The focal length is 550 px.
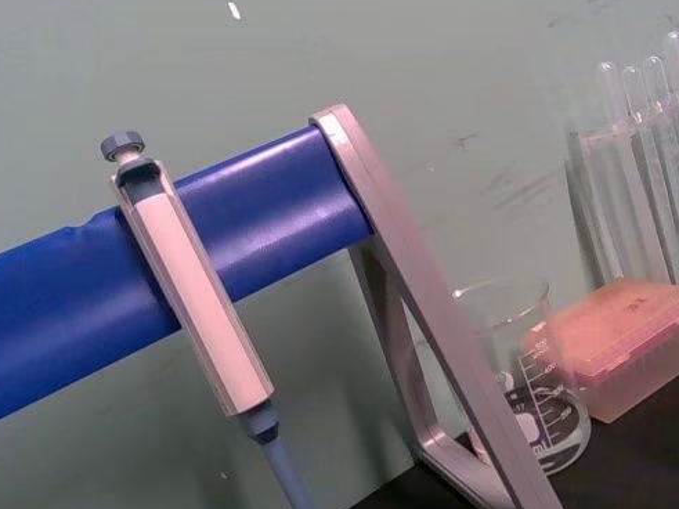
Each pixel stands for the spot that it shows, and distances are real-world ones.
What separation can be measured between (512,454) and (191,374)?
0.844 feet

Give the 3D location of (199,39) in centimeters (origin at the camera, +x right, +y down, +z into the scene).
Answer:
(-11.1, -17.2, 44.6)

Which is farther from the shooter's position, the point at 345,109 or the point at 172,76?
the point at 172,76

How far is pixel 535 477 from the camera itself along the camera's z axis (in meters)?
0.337

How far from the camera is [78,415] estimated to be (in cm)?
42.4

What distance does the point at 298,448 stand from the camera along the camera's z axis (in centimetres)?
48.5

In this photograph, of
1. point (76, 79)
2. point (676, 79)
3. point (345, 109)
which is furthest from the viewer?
point (676, 79)

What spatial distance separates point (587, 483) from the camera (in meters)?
0.399

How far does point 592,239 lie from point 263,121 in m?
0.370

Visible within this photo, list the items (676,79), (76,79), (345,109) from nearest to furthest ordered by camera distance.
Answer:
(345,109) < (76,79) < (676,79)

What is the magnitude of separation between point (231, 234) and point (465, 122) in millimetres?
324

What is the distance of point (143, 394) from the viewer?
43.7cm

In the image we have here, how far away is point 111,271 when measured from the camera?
26.0 centimetres

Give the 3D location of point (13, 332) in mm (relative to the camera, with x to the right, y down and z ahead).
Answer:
(-143, 35, 250)

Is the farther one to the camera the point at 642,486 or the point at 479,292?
the point at 479,292

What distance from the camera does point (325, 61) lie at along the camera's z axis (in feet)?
1.566

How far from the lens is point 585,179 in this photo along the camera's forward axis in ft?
1.859

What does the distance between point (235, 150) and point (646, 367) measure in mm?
404

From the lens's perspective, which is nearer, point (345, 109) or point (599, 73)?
point (345, 109)

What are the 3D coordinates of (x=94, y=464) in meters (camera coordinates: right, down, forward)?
(-0.188, 0.162, 0.431)

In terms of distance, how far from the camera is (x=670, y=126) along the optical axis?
567 mm

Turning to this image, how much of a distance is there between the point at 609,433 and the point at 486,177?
25.8cm

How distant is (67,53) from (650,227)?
0.574 m
